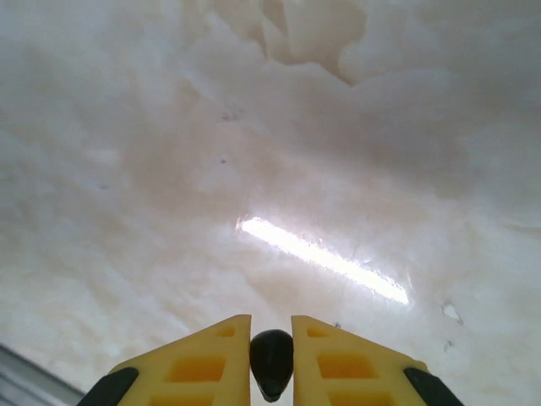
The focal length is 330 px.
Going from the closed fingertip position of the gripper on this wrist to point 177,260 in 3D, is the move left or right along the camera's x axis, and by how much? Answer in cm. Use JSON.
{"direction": "left", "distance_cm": 5.0}

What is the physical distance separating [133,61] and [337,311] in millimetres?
148

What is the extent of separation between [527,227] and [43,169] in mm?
232

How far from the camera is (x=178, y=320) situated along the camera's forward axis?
0.193 metres

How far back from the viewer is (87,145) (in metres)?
0.169

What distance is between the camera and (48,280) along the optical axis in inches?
8.46

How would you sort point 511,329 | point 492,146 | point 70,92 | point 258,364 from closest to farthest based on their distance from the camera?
1. point 258,364
2. point 492,146
3. point 511,329
4. point 70,92

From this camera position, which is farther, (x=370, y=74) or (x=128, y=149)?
(x=128, y=149)

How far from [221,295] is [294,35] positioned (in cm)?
12.8

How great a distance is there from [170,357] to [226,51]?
4.46 inches

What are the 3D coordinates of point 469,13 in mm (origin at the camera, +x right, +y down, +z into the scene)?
(64, -62, 106)

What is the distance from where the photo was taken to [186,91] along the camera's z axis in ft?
0.471

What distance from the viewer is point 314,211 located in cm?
14.6

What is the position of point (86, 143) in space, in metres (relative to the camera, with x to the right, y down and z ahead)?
(-0.094, -0.032, 0.168)

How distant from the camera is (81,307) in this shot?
0.215 meters

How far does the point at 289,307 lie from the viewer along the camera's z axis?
0.548 ft

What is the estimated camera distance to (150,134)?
156 millimetres

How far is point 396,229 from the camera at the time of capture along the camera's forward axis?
0.138 meters

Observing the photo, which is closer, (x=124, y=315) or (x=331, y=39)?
(x=331, y=39)

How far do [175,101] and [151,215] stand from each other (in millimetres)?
60

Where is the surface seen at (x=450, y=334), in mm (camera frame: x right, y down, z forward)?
(80, 57, 147)

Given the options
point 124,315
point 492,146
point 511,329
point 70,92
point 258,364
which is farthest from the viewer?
point 124,315

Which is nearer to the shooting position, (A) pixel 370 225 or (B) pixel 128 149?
(A) pixel 370 225

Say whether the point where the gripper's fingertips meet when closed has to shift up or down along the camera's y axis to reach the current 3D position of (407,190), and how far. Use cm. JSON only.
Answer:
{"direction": "up", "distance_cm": 4.2}

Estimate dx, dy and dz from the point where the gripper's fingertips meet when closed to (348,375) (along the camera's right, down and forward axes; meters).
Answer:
(0.016, 0.001, -0.022)

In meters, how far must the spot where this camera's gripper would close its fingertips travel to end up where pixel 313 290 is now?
0.069

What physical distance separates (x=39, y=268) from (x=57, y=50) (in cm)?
13.7
